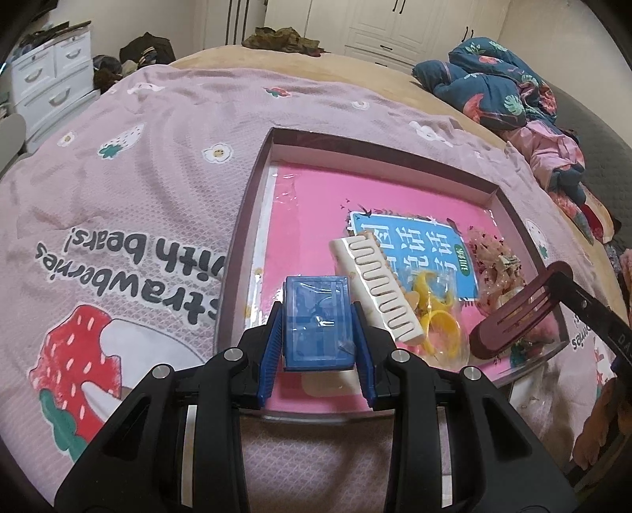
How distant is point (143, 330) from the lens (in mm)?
114

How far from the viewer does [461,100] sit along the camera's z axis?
2.519ft

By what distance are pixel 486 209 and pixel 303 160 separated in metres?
0.25

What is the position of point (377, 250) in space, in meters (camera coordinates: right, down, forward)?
(0.036, -0.001, 0.138)

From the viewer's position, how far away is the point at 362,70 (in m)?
0.83

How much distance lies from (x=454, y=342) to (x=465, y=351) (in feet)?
0.04

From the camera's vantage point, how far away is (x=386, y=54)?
5.666 feet

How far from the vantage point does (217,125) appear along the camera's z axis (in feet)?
0.82

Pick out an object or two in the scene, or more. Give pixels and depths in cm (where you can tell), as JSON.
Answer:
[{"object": "clear bag", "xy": [439, 336]}, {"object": "blue printed card", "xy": [411, 245], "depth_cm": 19.6}, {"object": "shallow tray", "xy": [253, 221], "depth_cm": 16.8}, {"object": "white hair comb", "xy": [375, 292], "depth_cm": 12.3}, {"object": "dark maroon hair comb", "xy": [517, 312]}, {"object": "pink strawberry blanket", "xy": [138, 190], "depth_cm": 16.9}]

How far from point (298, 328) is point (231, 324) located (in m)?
0.04

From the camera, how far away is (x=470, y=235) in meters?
0.21

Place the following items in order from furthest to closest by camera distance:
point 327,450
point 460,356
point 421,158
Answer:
point 421,158, point 460,356, point 327,450

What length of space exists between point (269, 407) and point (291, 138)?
22.0 cm

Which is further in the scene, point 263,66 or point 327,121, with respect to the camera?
point 263,66

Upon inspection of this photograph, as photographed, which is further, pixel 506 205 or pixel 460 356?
pixel 506 205

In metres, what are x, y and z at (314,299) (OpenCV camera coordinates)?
(-0.001, 0.020, 0.102)

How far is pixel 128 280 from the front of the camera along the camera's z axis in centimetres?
12.8

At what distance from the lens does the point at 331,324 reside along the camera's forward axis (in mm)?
96
